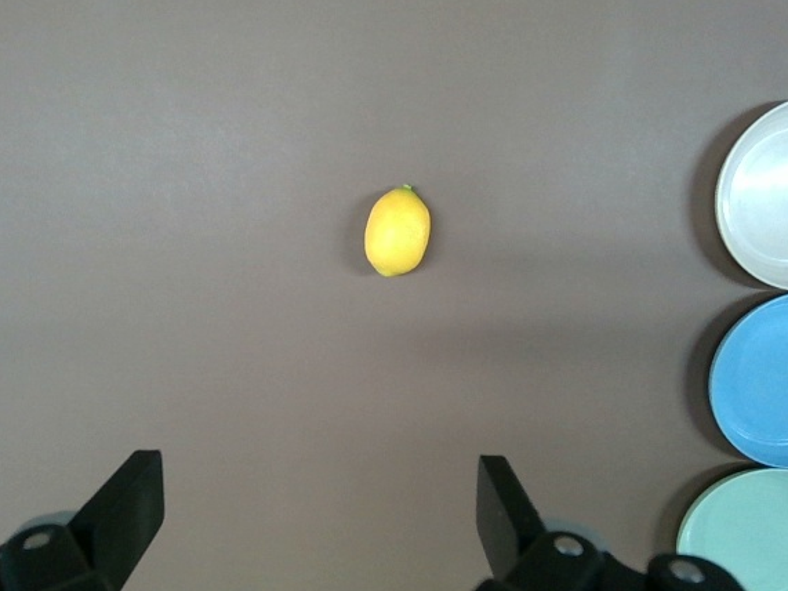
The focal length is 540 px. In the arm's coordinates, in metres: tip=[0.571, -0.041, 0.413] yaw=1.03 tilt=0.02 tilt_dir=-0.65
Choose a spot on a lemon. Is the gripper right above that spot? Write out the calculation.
Lemon: pixel (398, 228)
Spot straight below the gripper: (346, 294)
Gap right in the picture ≈ 0.052 m
Gap up in the picture ≈ 0.071 m
Picture right, in the arm's axes = (cos(yaw), sin(yaw)) = (cos(1.03), sin(1.03)) = (0.515, 0.857)
Picture up, in the arm's axes = (-sin(yaw), cos(yaw)) = (-0.857, 0.515)
Move = gap right × picture right + gap up × picture up = 0.052 × (0.515, 0.857) + 0.071 × (-0.857, 0.515) = (-0.034, 0.081) m
Goal = tip + move = (0.571, -0.041) + (-0.034, 0.081) = (0.537, 0.040) m
Distance to move = √((-0.034)² + 0.081²) = 0.088 m
Lined up (within 0.02 m)? 0.088 ≥ 0.02, so no
